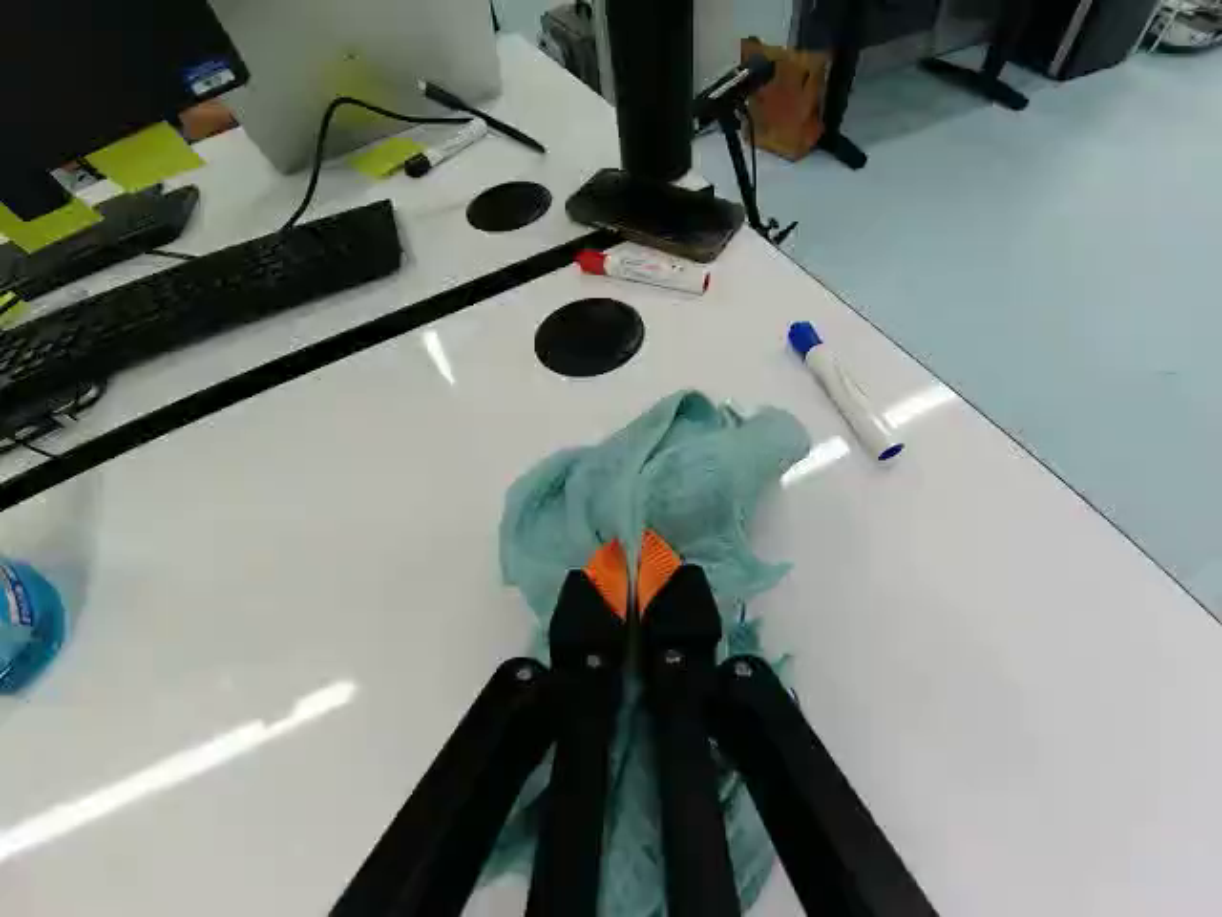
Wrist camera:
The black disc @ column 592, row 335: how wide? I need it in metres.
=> 0.088 m
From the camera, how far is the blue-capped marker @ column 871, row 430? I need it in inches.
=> 11.3 in
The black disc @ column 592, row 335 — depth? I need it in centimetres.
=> 37.0 cm
